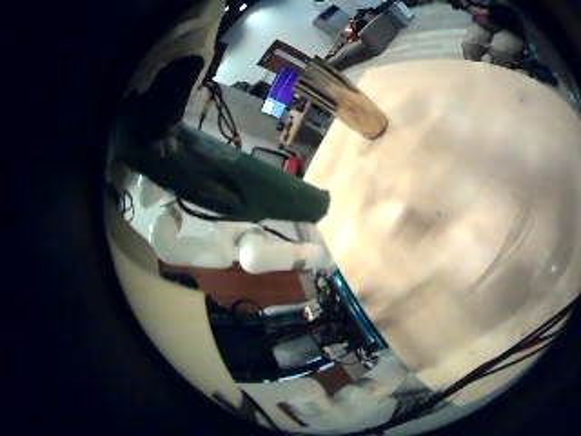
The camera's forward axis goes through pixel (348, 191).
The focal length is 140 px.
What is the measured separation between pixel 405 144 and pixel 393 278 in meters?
0.332

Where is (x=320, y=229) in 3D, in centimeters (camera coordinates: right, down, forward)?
(-11.3, 14.6, 51.0)

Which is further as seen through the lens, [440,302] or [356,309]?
[356,309]

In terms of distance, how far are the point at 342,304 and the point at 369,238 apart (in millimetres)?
302

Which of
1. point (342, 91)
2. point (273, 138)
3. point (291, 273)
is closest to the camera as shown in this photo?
point (342, 91)

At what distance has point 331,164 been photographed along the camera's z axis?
1.855 feet

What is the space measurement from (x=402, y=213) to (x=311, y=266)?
344 mm

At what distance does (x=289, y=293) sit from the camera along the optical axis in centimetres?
133.9

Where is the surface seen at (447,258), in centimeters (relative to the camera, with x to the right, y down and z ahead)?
(18.3, 12.5, 20.3)

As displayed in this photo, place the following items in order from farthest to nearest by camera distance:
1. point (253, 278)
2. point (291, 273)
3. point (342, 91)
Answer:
point (291, 273)
point (253, 278)
point (342, 91)

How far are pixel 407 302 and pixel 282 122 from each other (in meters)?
2.315

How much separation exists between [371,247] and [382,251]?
0.034 meters

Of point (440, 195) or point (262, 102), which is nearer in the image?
point (440, 195)

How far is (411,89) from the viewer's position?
0.350 m

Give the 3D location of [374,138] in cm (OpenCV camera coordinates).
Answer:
(8.2, -17.1, 41.6)

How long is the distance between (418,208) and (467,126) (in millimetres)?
218

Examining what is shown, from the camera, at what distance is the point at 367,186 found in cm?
39.4

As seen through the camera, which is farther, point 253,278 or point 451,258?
point 253,278

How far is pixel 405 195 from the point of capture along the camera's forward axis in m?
0.302

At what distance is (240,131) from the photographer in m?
1.767

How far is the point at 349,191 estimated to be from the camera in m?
0.443

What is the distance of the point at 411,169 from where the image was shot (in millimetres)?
306

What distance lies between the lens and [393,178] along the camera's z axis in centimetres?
33.7
